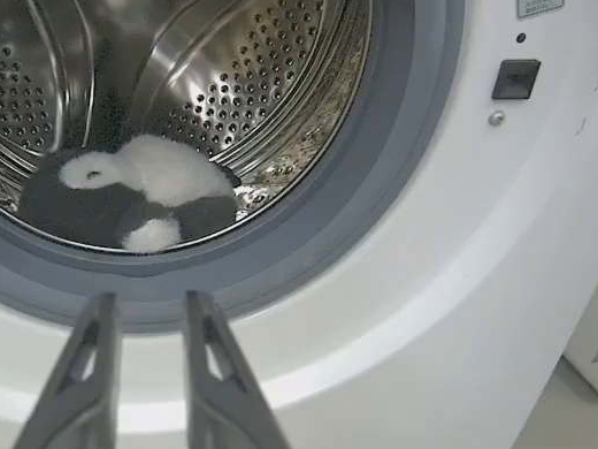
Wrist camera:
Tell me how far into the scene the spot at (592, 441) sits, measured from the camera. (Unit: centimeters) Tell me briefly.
Measured from the camera, the spot at (592, 441) is 78.1 cm away.
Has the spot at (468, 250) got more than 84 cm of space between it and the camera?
No
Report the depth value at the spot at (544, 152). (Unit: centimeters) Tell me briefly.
The camera is separated from the spot at (544, 152) by 38.1 cm.
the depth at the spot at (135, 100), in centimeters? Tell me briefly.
Measured from the camera, the spot at (135, 100) is 64.8 cm away.
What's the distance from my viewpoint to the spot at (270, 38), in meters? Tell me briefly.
The depth of the spot at (270, 38) is 0.668 m.
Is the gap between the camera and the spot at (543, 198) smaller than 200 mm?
No
